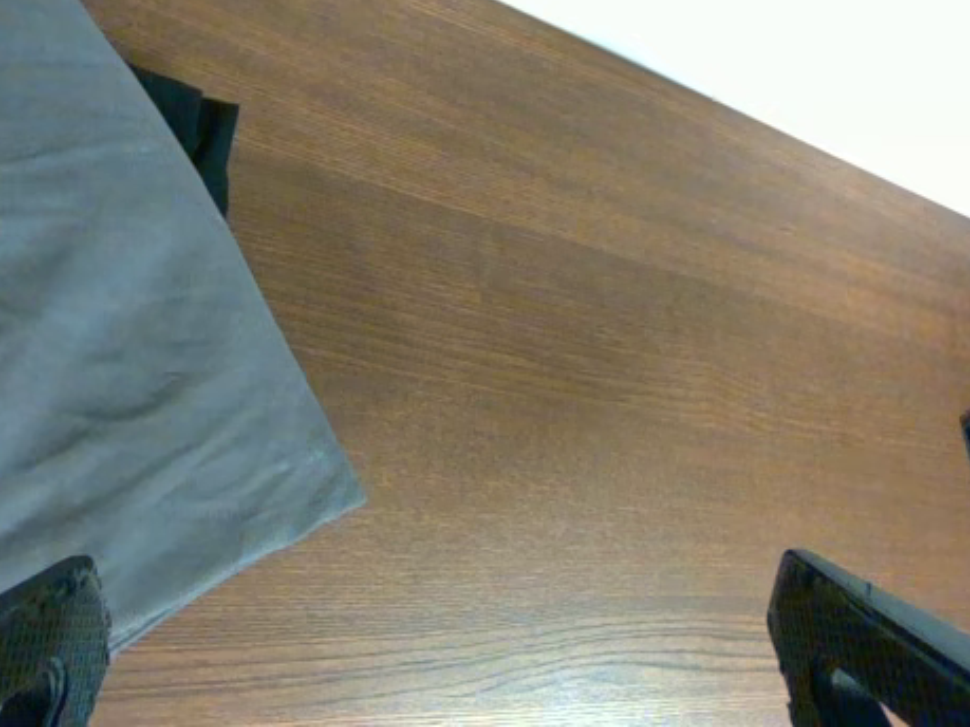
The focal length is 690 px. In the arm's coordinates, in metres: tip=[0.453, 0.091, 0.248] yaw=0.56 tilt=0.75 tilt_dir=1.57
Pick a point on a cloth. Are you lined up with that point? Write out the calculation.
Cloth: pixel (41, 400)
Where the gripper would land, going straight down: (228, 509)
Gap right in the image ≈ -0.062 m
Gap up in the image ≈ 0.037 m
Image right, in the arm's axes = (cos(yaw), sin(yaw)) = (cos(0.56), sin(0.56)) = (0.847, 0.531)
Image up, in the arm's axes = (-sin(yaw), cos(yaw)) = (-0.531, 0.847)
Move = gap right * image right + gap up * image up = -0.062 * (0.847, 0.531) + 0.037 * (-0.531, 0.847) = (-0.072, -0.002) m
Target = tip + move = (0.453, 0.091) + (-0.072, -0.002) = (0.381, 0.089) m
Length of the move = sqrt((-0.072)^2 + (-0.002)^2) = 0.072 m
Lined up (within 0.02 m)? 0.072 >= 0.02, so no
